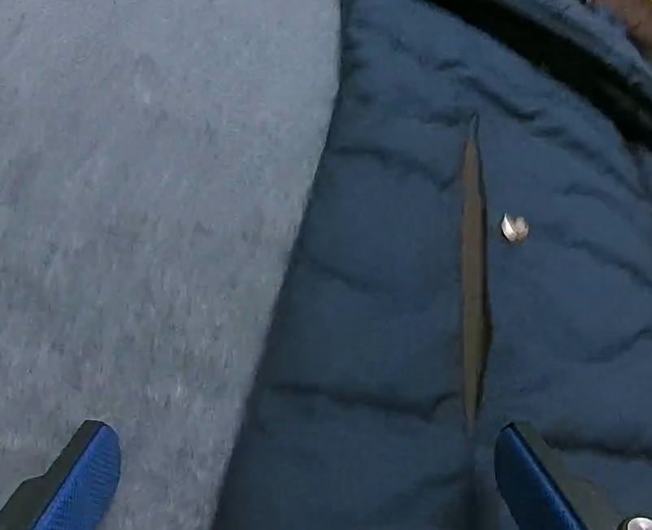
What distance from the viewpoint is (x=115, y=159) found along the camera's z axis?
0.510ft

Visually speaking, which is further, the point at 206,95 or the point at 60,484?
the point at 206,95

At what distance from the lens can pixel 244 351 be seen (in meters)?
0.141

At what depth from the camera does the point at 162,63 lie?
0.188m

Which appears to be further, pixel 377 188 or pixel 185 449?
pixel 377 188

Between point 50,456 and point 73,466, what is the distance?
2.7 centimetres

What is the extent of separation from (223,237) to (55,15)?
5.42 inches

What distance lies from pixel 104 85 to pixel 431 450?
0.172m

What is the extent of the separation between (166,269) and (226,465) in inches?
2.36

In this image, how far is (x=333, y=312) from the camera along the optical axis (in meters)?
0.145

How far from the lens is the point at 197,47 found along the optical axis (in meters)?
0.202

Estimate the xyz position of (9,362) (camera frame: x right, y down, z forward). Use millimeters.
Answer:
(-83, 25, 110)

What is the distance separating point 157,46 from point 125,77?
2.7 centimetres

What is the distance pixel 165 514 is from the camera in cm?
10.8

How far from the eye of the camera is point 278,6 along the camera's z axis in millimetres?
247

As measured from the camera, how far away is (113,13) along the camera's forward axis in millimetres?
194

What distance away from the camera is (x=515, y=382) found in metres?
0.152

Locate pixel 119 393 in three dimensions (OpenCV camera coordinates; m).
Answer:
(-0.054, 0.033, 0.120)

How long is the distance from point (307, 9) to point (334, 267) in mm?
179

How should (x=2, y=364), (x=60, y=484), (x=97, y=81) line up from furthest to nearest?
(x=97, y=81)
(x=2, y=364)
(x=60, y=484)

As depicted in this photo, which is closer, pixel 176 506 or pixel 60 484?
pixel 60 484

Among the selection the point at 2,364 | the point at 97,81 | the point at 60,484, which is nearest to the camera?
the point at 60,484

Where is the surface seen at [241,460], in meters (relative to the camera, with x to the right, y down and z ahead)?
(-0.021, 0.050, 0.119)
